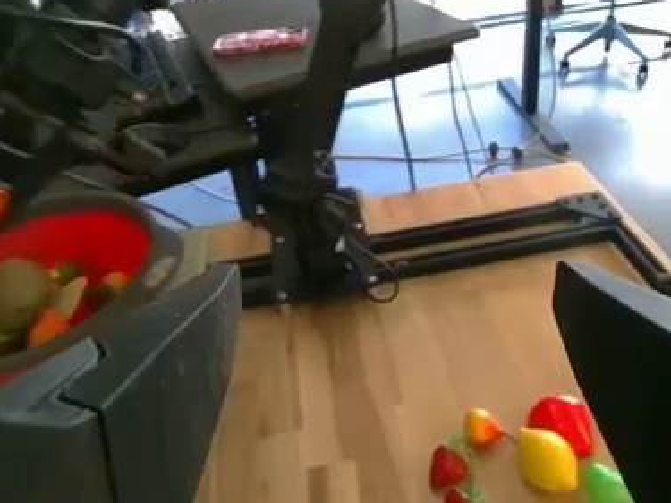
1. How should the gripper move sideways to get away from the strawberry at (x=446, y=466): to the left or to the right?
left
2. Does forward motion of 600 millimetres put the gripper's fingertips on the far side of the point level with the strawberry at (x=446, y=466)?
Yes
